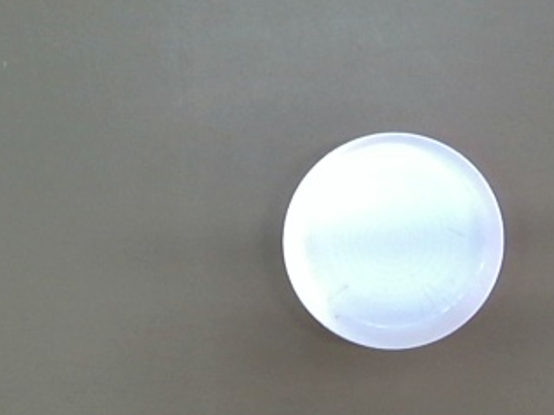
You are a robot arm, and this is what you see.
Q: What's the depth of pixel (135, 214) in this frame?
A: 605mm
Q: What is the depth value of pixel (225, 188)?
A: 592mm
Q: How far does pixel (318, 240) lie from the point of view of this shot?
A: 583mm
